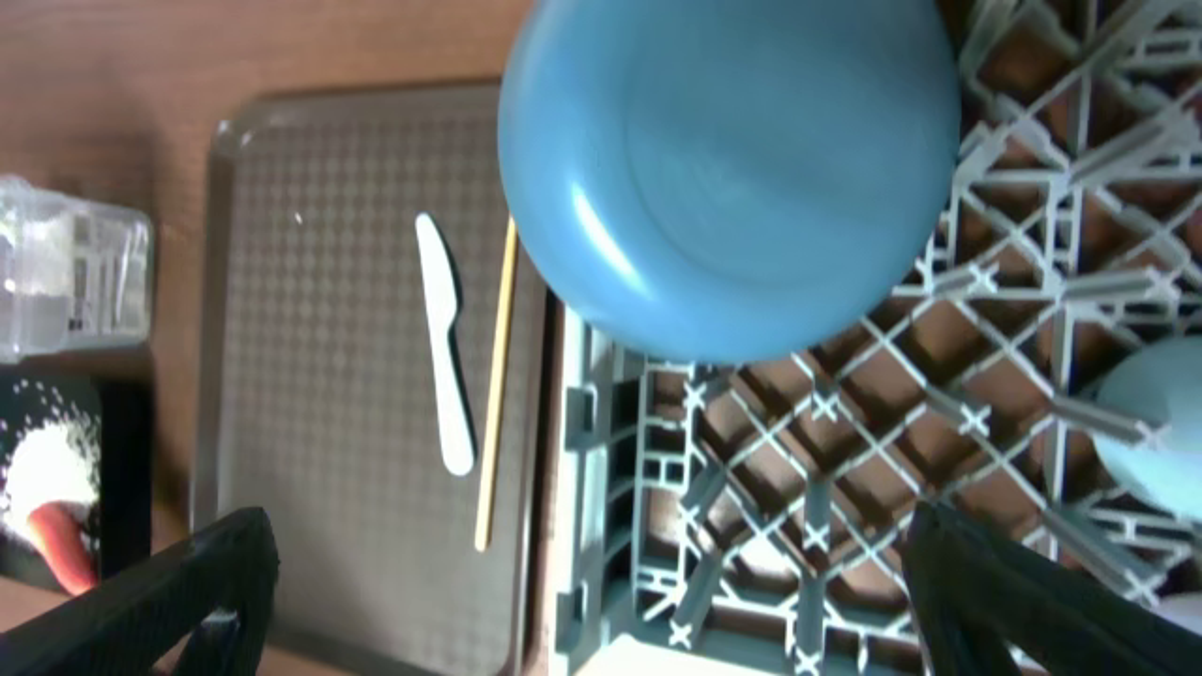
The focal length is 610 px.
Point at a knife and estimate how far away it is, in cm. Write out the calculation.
Location: (457, 442)
Opposite edges: (431, 217), (461, 476)
Size in the image = √((461 − 431)² + (476 − 217)²) = 261 px
Actual size ≈ 17.3 cm
Depth = focal length × actual size / size in the image = 610 × 17.3 / 261 = 40.4 cm
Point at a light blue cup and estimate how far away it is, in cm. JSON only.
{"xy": [733, 128], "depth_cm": 22.1}
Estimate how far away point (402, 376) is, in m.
0.420
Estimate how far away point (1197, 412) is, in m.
0.209
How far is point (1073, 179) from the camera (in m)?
0.273
